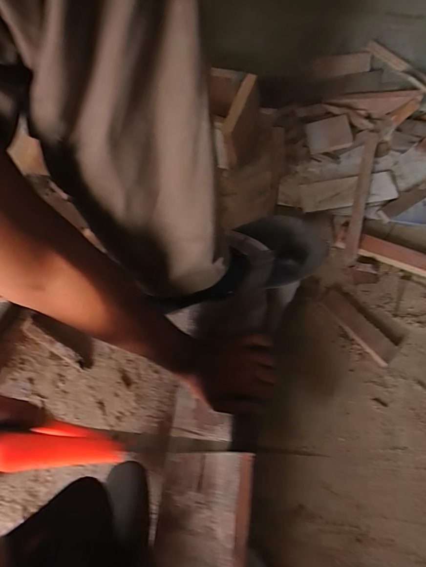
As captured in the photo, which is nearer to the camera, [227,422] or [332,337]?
[227,422]

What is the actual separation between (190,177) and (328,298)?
1.340 ft

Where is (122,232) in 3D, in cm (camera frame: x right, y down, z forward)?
(-8.7, -4.9, 32.7)

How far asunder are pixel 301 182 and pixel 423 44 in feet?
1.175

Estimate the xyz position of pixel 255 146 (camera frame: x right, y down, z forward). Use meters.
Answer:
(0.083, -0.265, 0.652)

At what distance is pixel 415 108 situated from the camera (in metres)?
0.668

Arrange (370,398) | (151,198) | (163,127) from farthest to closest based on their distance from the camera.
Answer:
(370,398) > (151,198) > (163,127)

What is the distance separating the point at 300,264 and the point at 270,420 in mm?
268

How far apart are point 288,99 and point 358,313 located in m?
0.459

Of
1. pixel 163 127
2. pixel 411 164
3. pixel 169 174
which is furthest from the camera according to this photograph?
pixel 411 164

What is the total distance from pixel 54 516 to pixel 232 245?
1.282 ft

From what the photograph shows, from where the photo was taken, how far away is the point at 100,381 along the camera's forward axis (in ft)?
1.866

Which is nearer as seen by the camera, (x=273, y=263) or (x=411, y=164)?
(x=273, y=263)

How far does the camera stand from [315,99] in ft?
2.289

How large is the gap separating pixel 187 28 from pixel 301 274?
0.332 metres

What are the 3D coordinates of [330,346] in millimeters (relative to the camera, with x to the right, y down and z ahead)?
(201, 108, 579)

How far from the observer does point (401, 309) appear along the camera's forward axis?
0.599 metres

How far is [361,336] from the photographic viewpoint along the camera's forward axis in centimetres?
57.9

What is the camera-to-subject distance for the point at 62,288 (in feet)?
0.860

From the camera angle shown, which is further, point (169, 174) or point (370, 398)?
point (370, 398)

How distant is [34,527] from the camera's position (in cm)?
37.7

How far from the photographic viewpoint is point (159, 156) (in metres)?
0.252

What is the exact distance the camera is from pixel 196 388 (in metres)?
0.440
